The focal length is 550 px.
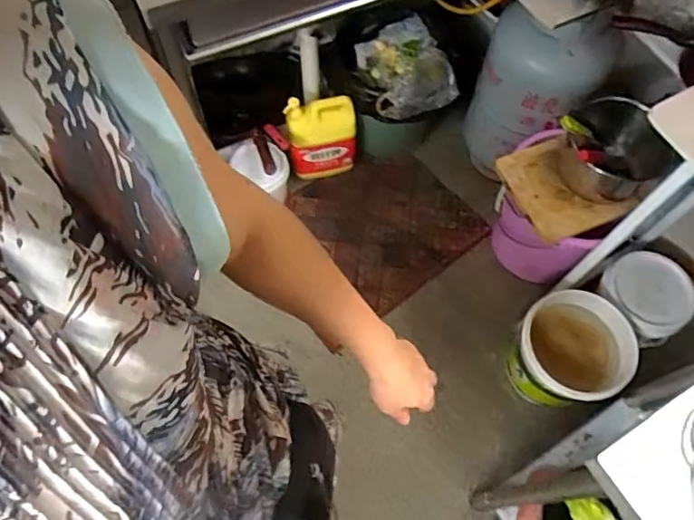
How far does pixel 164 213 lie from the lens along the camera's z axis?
0.19 m

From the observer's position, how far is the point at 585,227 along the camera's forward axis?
4.020 feet

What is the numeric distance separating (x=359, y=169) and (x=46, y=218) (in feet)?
5.27

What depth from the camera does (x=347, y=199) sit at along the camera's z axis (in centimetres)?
169.2

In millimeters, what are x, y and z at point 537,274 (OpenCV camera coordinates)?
(506, 37, 1447)

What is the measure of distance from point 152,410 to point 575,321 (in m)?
1.32

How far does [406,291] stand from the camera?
1.53 m

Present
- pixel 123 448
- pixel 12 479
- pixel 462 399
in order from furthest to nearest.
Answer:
pixel 462 399
pixel 123 448
pixel 12 479

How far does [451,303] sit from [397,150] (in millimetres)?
524

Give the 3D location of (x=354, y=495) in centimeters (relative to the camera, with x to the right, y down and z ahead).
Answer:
(1.9, 57.4, 132.6)

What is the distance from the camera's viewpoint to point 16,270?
0.16 metres

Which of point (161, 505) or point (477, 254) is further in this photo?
point (477, 254)

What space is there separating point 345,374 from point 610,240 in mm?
738

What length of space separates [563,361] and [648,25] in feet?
2.67

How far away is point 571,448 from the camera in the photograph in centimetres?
116.3

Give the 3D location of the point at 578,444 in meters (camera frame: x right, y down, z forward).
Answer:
(0.495, 0.394, 1.166)

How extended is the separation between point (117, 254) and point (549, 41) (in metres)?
1.34

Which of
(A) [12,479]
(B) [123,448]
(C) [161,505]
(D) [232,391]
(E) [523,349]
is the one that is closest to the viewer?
(A) [12,479]

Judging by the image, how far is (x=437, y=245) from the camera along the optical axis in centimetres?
163.6

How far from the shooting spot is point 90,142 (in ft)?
0.55

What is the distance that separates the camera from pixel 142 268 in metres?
0.20

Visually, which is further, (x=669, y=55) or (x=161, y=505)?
(x=669, y=55)

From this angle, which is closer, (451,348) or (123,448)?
(123,448)
